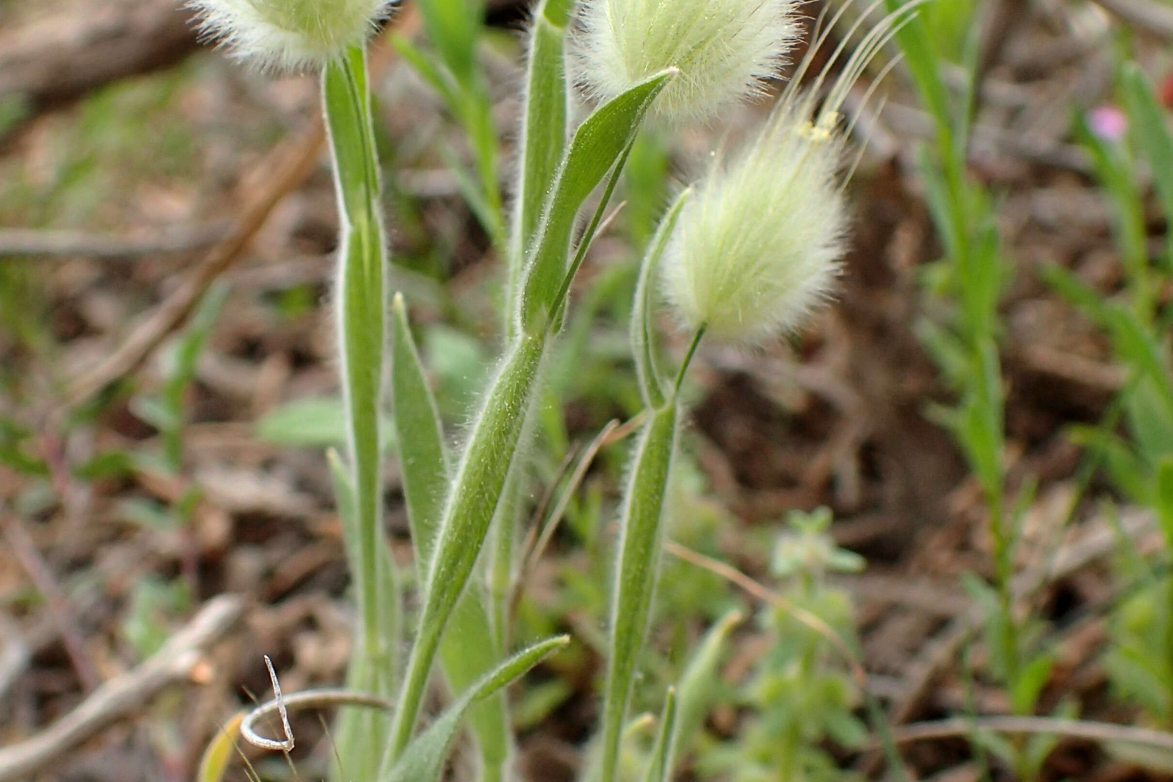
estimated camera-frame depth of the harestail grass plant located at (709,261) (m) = 0.150
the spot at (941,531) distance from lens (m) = 0.271
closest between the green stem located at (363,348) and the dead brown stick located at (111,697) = green stem
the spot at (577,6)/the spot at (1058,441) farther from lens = spot at (1058,441)
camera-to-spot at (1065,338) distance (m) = 0.291
